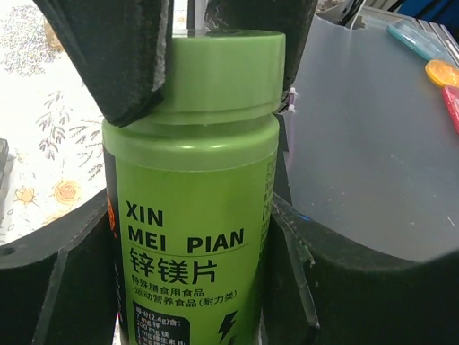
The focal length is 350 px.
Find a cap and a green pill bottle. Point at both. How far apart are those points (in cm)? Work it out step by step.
Cap: at (223, 78), depth ≈ 7.3 cm
Green pill bottle: at (189, 169), depth ≈ 7.8 cm
Difference across the image ≈ 2.0 cm
Depth difference = 7.8 − 7.3 = 0.5 cm
Distance = √(difference across the image² + depth difference²) = √(2.0² + 0.5²) = 2.1 cm
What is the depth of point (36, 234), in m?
0.089
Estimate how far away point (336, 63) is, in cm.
60.5
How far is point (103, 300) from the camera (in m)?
0.104
